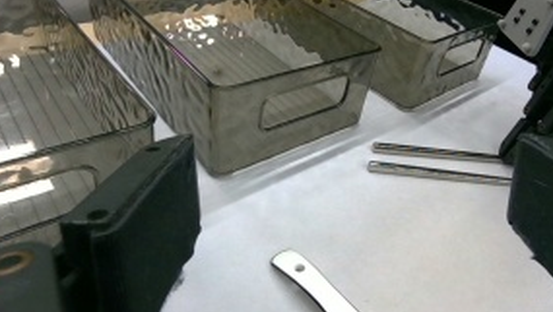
How far is the chopsticks at <441, 154> away from the spot at pixel <311, 183> in centimeters? Return JSON.
Answer: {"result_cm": 12}
Depth of the chopsticks at <441, 154> from the viewer in centimeters? Return JSON.
Answer: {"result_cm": 35}
How much distance separates the camera from the spot at pixel <311, 183> in centimeters? Return JSON.
Answer: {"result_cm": 31}
Please identify which of the spot at pixel <22, 134> and the spot at pixel <142, 130> is nearest the camera. Return JSON.
Answer: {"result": "spot at pixel <142, 130>"}
Compute the depth of the spot at pixel <132, 37> in camera coordinates. Give it in centimeters. Return JSON.
Answer: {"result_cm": 35}
